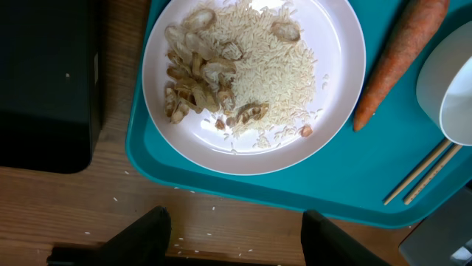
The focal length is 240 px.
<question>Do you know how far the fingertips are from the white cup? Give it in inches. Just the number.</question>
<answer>8.2</answer>
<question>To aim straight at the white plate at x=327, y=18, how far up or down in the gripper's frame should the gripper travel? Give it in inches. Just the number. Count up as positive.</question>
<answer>2.8</answer>
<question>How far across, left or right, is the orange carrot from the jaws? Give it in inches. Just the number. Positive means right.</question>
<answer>5.5</answer>
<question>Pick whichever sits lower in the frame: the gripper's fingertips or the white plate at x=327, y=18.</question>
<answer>the gripper's fingertips</answer>
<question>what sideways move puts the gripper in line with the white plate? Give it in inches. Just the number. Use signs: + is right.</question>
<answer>2.8</answer>
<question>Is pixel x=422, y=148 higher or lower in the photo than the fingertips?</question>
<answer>higher</answer>
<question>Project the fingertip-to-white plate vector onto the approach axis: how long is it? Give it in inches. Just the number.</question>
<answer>5.5</answer>
